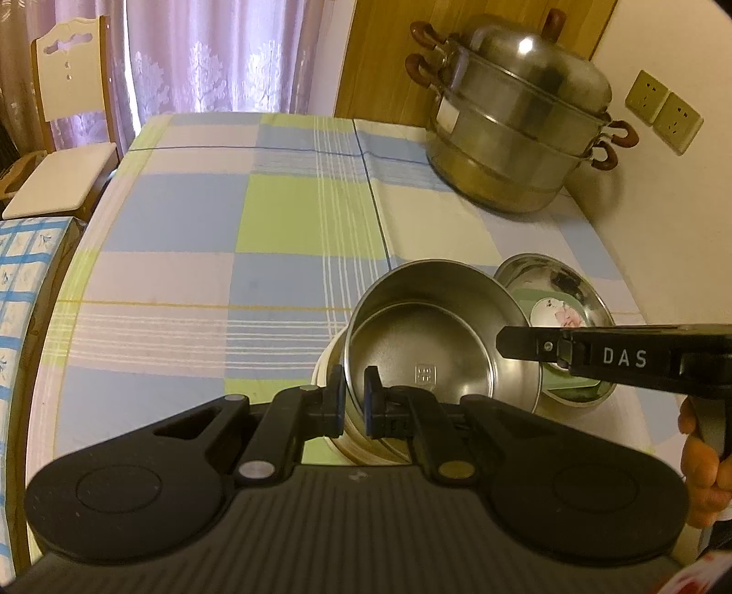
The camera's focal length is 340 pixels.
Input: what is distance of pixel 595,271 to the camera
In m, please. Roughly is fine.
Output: Pixel 595,271 is at a depth of 0.48 metres.
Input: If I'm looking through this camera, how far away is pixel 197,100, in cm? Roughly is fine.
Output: In this image, the depth of pixel 197,100 is roughly 122 centimetres.
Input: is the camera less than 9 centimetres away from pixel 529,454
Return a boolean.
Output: True
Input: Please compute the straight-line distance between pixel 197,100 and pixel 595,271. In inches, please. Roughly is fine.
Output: A string stretched from pixel 197,100 to pixel 595,271 would measure 61 inches.
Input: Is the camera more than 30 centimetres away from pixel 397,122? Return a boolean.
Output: True
